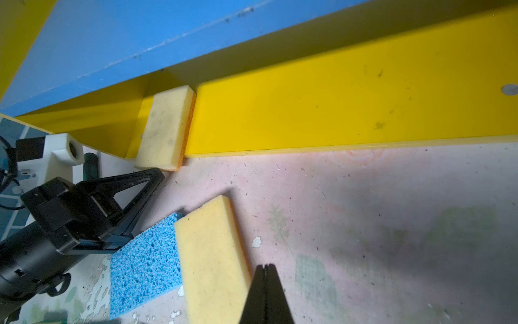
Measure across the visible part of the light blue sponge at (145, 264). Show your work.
Physical size ~ 7.9 cm
Edge pixels: (133, 239), (160, 294)
Size in pixels = sqrt((160 - 133)**2 + (294 - 239)**2) = 61 px
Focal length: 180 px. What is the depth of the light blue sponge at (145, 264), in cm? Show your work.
Depth = focal length * physical size / size in pixels = 180 * 7.9 / 61 = 23.3 cm
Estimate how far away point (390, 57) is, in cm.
18.1
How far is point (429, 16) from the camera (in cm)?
17.6
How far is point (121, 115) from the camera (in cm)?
28.5
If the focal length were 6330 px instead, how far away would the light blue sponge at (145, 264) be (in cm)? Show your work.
Depth = focal length * physical size / size in pixels = 6330 * 7.9 / 61 = 819.8 cm
